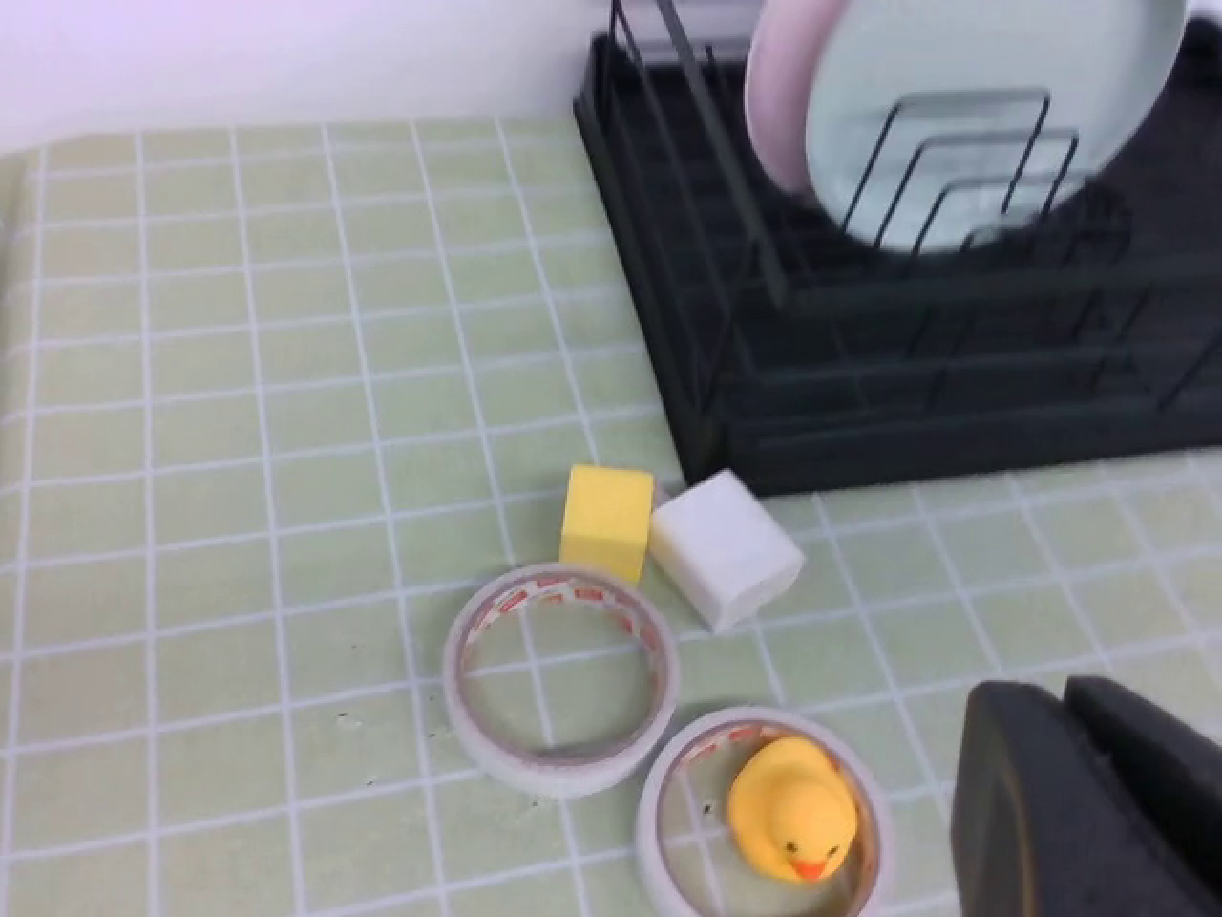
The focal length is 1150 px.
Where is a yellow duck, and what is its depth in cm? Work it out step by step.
Pixel: (793, 814)
Opposite edges: (744, 764), (842, 863)
Apparent size = √((842 - 744)² + (863 - 764)²) = 139 px
Real size ≈ 5.0 cm
Depth = focal length × real size / apparent size = 1150 × 5.0 / 139 = 41.4 cm
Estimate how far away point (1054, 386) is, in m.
0.57
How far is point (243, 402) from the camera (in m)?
0.54
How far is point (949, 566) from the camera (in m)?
0.53
